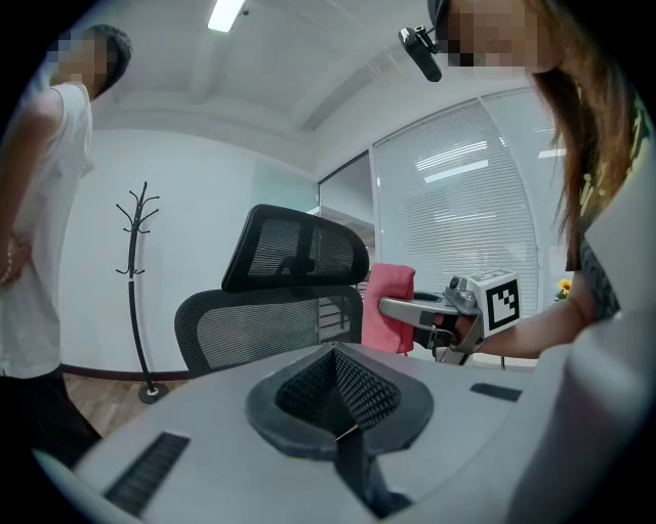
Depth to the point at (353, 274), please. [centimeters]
~43.8 cm.
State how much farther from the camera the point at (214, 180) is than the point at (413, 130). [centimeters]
~23.8 cm.
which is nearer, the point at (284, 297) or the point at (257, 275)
The point at (257, 275).
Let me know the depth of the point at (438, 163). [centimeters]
~90.1 cm.
